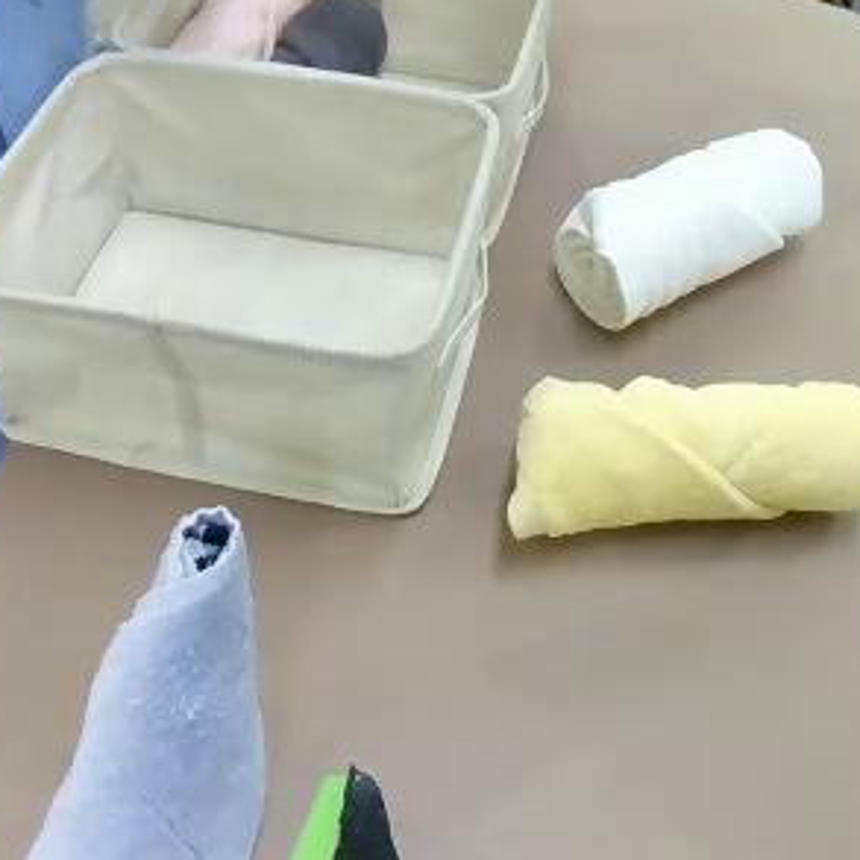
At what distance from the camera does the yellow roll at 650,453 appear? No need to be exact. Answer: 57 cm
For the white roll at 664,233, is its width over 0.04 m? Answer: yes
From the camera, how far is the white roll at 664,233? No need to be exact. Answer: 68 cm
